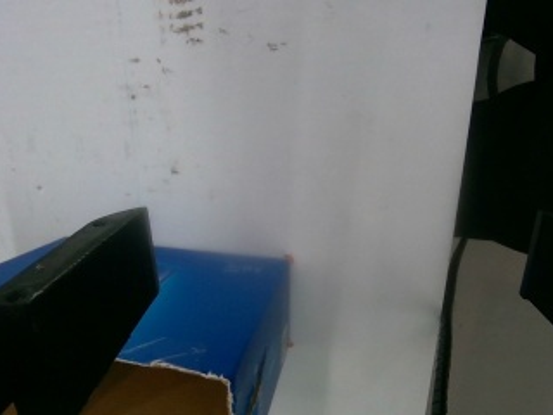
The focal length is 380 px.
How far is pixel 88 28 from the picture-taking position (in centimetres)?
34.4

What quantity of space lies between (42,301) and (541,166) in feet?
1.49

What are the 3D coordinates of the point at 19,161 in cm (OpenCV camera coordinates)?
(-26.1, -4.7, 39.8)

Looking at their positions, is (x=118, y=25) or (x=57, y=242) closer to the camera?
(x=118, y=25)

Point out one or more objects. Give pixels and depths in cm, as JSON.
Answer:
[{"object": "box", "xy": [211, 312], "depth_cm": 27.6}]

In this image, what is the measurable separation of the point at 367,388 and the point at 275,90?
1.009ft

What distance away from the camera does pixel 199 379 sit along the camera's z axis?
336 mm

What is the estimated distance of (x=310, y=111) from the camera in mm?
320

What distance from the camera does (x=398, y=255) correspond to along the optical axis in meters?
0.34

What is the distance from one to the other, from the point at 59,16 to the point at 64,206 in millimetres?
180

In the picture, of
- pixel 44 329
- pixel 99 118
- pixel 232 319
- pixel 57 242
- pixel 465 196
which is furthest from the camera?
pixel 465 196

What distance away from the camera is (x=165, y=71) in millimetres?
339

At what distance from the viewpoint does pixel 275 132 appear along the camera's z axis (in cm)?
33.1

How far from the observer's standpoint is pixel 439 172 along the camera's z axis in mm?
309

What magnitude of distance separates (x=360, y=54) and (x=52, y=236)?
0.36m

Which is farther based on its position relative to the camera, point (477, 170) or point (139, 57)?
point (477, 170)

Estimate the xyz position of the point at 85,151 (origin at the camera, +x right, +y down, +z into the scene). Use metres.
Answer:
(-0.186, -0.055, 0.378)

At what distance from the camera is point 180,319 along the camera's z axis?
0.27 metres
